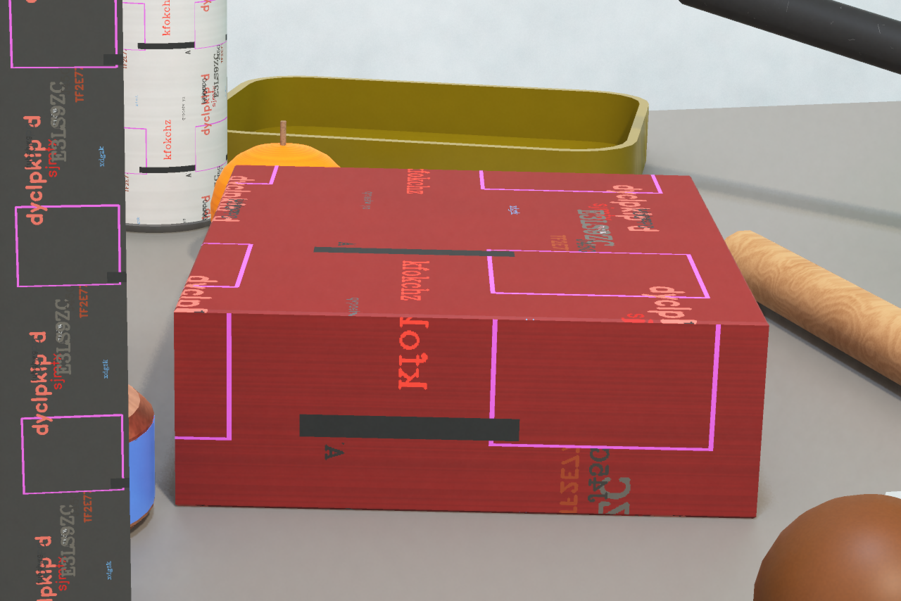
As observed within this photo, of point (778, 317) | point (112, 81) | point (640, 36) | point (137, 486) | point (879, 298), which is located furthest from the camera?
point (640, 36)

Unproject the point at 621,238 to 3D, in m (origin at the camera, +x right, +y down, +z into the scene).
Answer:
(0.058, -0.021, 0.745)

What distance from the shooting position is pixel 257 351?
2.133 ft

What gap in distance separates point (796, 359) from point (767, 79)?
2.195ft

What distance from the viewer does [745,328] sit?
64.9cm

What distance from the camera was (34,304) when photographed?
50.8 cm

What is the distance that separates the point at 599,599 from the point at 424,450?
83mm

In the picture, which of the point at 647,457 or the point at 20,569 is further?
the point at 647,457

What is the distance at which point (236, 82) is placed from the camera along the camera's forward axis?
4.435ft

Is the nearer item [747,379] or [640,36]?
[747,379]

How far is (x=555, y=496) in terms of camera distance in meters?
0.663

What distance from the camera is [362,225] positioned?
75.3 centimetres

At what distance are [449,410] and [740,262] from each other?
0.900 ft

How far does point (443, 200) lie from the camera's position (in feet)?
2.601

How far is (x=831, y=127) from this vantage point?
128.1 centimetres

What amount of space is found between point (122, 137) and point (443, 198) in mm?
304

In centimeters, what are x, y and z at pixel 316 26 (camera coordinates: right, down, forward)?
(-8.3, -17.1, 135.9)
